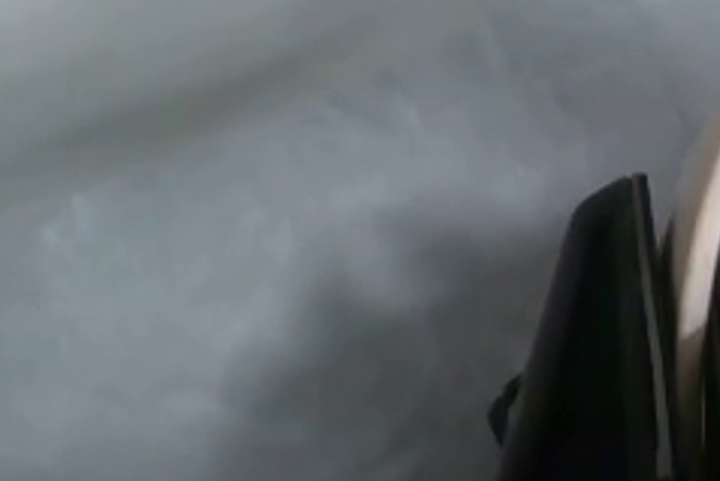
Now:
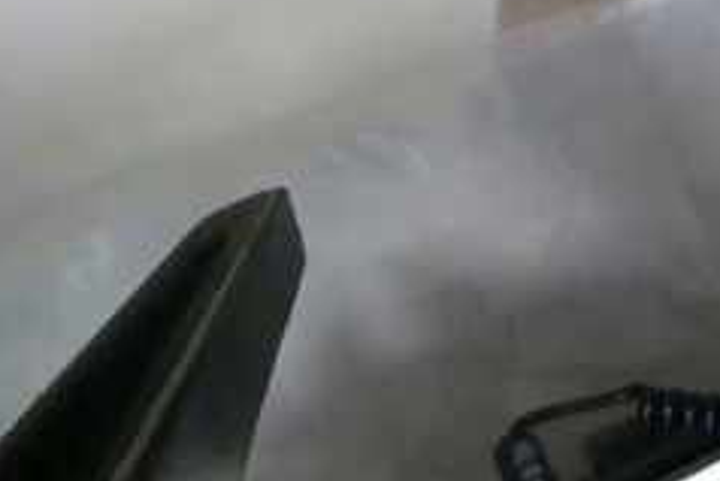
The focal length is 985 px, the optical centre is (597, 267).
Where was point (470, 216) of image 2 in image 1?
[462, 167]
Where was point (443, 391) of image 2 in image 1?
[439, 348]
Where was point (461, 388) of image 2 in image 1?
[457, 344]
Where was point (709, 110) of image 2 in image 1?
[707, 52]
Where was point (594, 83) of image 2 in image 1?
[587, 26]
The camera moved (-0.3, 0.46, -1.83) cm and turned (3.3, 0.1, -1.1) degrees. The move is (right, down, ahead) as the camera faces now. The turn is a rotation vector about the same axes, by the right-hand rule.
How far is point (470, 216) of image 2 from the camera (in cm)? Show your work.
Same point in image 1: (462, 167)
Lens distortion: small
With the camera's turn undone = (462, 167) rotated by (-3.3, -0.1, 1.1) degrees = (462, 221)
Disparity in x = 462 − 470 = -8 px, too small to triangulate
Depth by eye ≈ 67.0 cm
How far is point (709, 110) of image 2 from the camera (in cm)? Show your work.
Same point in image 1: (707, 52)
Lens distortion: small
With the camera's turn undone = (707, 52) rotated by (-3.3, -0.1, 1.1) degrees = (708, 113)
Disparity in y = 113 − 110 = 3 px, too small to triangulate
Depth by eye ≈ 69.8 cm
